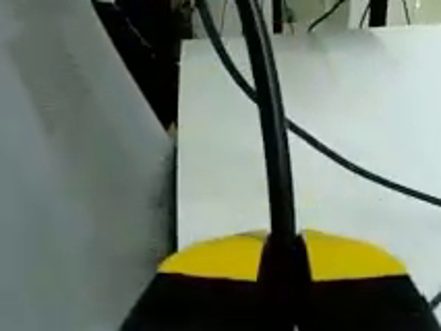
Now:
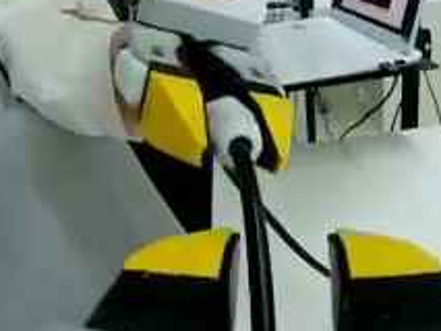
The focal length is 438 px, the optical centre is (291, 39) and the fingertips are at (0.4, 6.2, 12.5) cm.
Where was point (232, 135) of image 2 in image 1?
out of view
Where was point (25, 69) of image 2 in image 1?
out of view
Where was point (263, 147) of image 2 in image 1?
out of view
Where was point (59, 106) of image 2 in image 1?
out of view
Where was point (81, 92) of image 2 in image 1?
out of view
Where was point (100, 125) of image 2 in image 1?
out of view
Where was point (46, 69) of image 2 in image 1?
out of view
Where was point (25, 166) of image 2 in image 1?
out of view
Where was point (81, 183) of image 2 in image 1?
[48, 49]
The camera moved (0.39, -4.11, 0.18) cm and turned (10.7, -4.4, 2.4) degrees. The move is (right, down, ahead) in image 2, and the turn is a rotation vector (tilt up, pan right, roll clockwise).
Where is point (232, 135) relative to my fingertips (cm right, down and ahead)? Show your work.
Match in image 1: out of view, so can't triangulate
Depth ≈ 16.0 cm
Right of the camera = (x - centre x) × depth / focal length = (232 - 291) × 16.0 / 438 = -2.2 cm
Down from the camera = (y - centre y) × depth / focal length = (135 - 39) × 16.0 / 438 = 3.5 cm
From the fingertips = (right, down, depth) - fingertips = (-2.2, 3.5, 16.0) - (0.4, 6.2, 12.5) = (-2.6, -2.7, 3.5) cm
Between the fingers? no
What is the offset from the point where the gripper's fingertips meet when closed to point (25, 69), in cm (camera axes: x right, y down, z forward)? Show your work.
Match in image 1: out of view, so can't triangulate
Depth ≈ 27.9 cm
Right of the camera ≈ -19.5 cm
Down from the camera ≈ 2.2 cm
From the fingertips = (right, down, depth) - fingertips = (-19.5, 2.2, 27.9) - (0.4, 6.2, 12.5) = (-19.9, -4.0, 15.4) cm
Between the fingers? no
